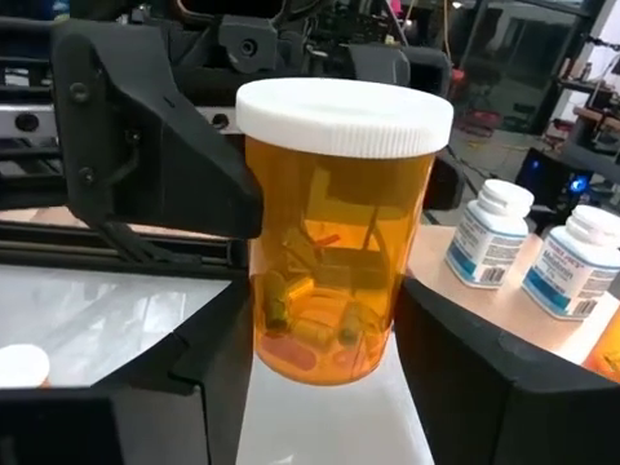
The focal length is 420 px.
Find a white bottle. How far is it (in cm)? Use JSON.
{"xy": [491, 231], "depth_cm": 32.4}
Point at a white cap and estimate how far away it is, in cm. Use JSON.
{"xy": [318, 115], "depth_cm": 8.0}
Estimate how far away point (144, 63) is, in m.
0.116
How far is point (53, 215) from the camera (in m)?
0.577
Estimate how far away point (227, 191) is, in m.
0.096
